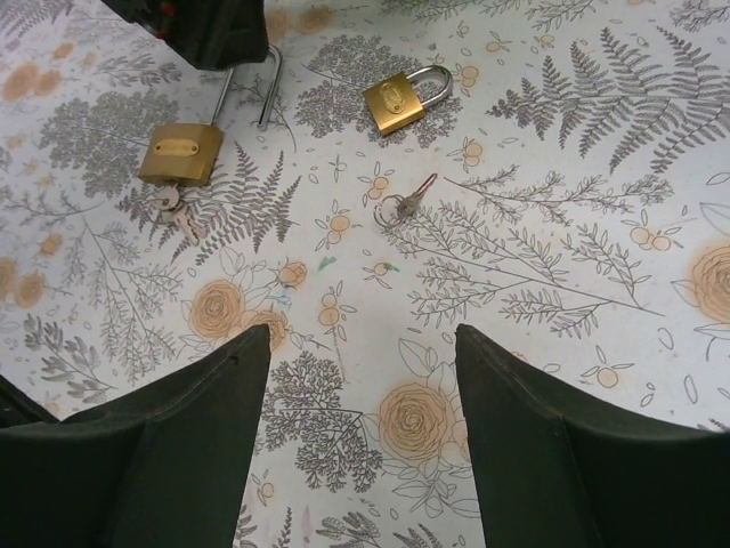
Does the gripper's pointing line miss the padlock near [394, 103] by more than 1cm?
yes
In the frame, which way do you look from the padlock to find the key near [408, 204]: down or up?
down
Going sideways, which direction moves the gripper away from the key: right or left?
left
